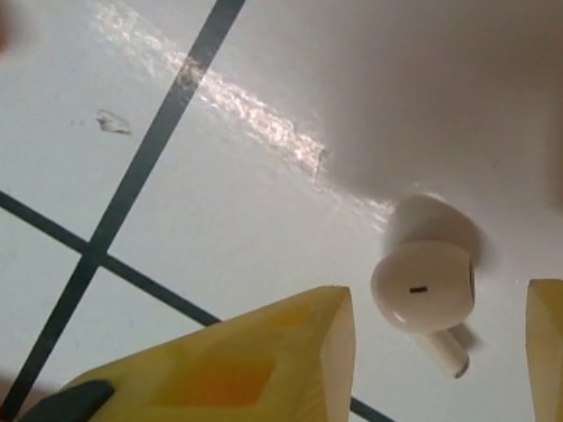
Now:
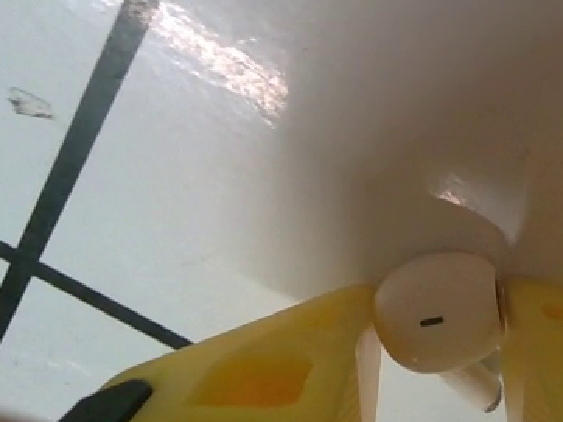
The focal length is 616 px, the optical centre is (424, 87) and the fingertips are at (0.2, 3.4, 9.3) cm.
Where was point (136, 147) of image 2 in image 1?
[193, 157]
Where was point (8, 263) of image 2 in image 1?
[80, 255]
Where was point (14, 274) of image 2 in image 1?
[84, 264]
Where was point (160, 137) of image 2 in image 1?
[213, 149]
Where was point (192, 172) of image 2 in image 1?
[235, 176]
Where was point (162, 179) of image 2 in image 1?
[212, 183]
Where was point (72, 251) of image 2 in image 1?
[134, 244]
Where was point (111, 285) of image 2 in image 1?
[163, 274]
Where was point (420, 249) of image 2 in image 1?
[411, 239]
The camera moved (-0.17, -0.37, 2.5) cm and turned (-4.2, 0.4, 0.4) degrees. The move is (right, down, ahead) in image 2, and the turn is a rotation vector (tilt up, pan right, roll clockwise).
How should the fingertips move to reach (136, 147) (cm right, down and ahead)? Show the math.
In image 1: (193, 157)
Lens distortion: small
Without the rotation = (193, 157) rotated by (4.2, -0.4, -0.4) degrees = (190, 113)
Parallax in x = 190 - 136 = 54 px
Pixels from centre = 190 - 424 = -234 px
Depth = (focal length * move right - pixels from centre * move ahead) / parallax = (616 * (-0.17) - (-234) * 2.5) / 54 = (-104.72 - (-585)) / 54 = 480.28 / 54 = 8.9 cm
Right of the camera = (x - centre x) * depth / focal length = (136 - 424) * 8.9 / 616 = -4.2 cm
Down from the camera = (y - centre y) * depth / focal length = (147 - 87) * 8.9 / 616 = 0.9 cm
From the fingertips = (right, down, depth) - fingertips = (-4.2, 0.9, 8.9) - (0.2, 3.4, 9.3) = (-4.4, -2.5, -0.4) cm
Would closing now pinch that exact spot? no
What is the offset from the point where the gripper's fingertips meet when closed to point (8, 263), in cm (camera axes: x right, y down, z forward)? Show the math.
In image 1: (80, 255)
Lens distortion: small
Without the rotation = (80, 255) rotated by (4.2, -0.4, -0.4) degrees = (81, 210)
Parallax in x = 81 - 8 = 73 px
Pixels from centre = 81 - 424 = -343 px
Depth = (focal length * move right - pixels from centre * move ahead) / parallax = (616 * (-0.17) - (-343) * 2.5) / 73 = (-104.72 - (-857.5)) / 73 = 752.78 / 73 = 10.3 cm
Right of the camera = (x - centre x) * depth / focal length = (8 - 424) * 10.3 / 616 = -7.0 cm
Down from the camera = (y - centre y) * depth / focal length = (263 - 87) * 10.3 / 616 = 2.9 cm
From the fingertips = (right, down, depth) - fingertips = (-7.0, 2.9, 10.3) - (0.2, 3.4, 9.3) = (-7.2, -0.5, 1.0) cm
Would closing now pinch that exact spot? no
